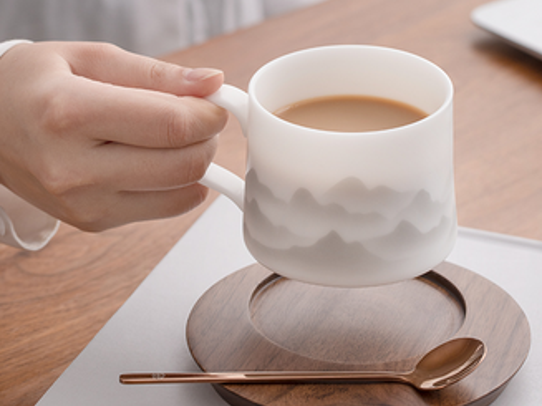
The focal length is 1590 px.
Please, the length of the spoon handle @ (259, 375)?
The real-world length of the spoon handle @ (259, 375) comes to approximately 4.3 inches.
In this picture, how far from the camera is the rose gold spoon?
Looking through the camera, the rose gold spoon is about 24.3 inches away.
What distance separates the wooden saucer @ (357, 343) from the rose gold spoon @ (418, 377)?
In the real scene, the wooden saucer @ (357, 343) and the rose gold spoon @ (418, 377) are separated by 1.5 inches, point to point.
Estimate how far from the lens the spoon handle @ (259, 375) is.
Looking through the camera, the spoon handle @ (259, 375) is about 24.2 inches away.
